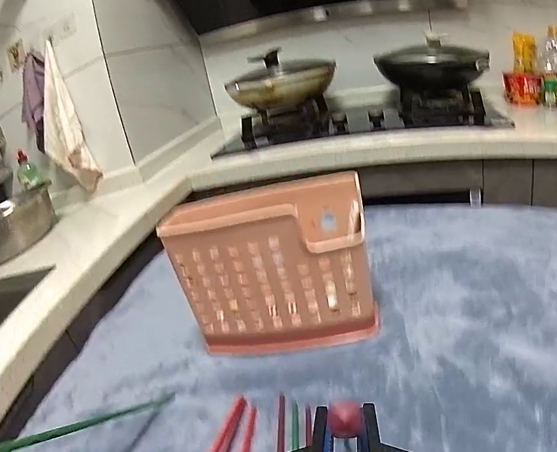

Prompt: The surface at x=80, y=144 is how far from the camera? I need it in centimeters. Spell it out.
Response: Ninety-seven centimetres.

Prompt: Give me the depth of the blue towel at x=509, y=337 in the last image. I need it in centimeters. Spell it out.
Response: Thirty-one centimetres.

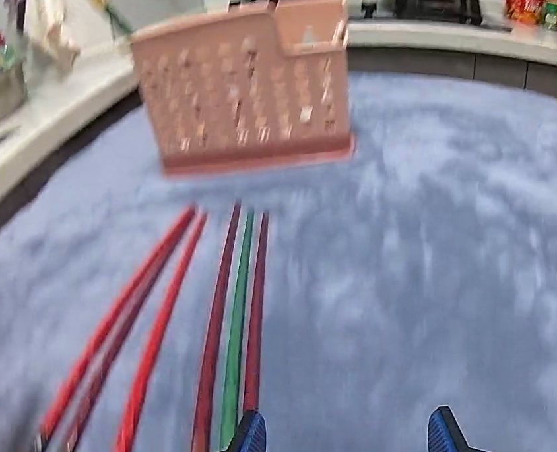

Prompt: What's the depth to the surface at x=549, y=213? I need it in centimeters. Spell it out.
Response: Twenty-five centimetres.

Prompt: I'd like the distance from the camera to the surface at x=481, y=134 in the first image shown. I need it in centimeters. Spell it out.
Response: Eighty-two centimetres.

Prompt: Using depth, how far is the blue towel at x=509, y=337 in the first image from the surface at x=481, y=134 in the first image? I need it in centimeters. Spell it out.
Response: Sixty-four centimetres.

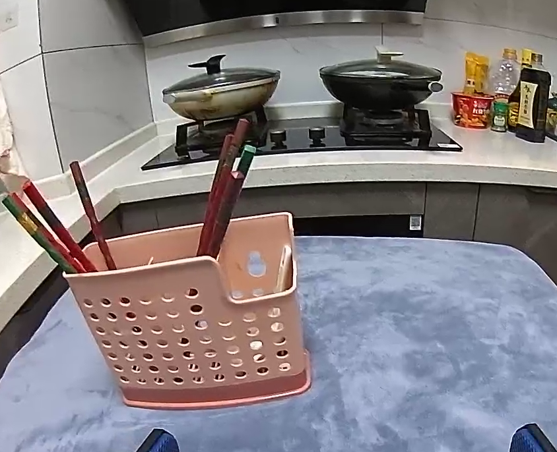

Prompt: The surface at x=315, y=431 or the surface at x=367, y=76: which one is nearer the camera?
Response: The surface at x=315, y=431.

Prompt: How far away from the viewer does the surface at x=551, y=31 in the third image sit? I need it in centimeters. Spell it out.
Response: One hundred eleven centimetres.

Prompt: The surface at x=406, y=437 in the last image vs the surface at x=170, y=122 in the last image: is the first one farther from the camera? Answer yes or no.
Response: No.

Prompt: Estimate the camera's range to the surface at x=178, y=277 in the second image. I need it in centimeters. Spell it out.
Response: Twenty-six centimetres.

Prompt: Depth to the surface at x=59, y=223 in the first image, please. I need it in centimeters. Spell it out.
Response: Ninety-seven centimetres.

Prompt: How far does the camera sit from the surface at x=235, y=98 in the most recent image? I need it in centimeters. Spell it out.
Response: One hundred centimetres.

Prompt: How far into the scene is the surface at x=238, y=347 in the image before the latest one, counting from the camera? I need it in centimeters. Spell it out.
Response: Twenty-one centimetres.

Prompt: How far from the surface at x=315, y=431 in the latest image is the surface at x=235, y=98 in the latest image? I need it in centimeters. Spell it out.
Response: Eighty-eight centimetres.

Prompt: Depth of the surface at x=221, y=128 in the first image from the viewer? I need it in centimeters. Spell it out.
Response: One hundred fifty-two centimetres.

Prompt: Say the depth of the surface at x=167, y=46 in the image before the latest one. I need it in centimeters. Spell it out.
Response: Thirty-two centimetres.

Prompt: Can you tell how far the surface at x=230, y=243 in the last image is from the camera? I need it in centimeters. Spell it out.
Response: Thirty-four centimetres.

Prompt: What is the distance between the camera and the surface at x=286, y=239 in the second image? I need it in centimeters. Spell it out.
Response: Twenty-seven centimetres.

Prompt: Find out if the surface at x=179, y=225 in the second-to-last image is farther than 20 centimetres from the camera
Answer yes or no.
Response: Yes.

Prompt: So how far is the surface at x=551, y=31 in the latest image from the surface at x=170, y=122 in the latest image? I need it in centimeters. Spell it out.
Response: One hundred thirty-eight centimetres.

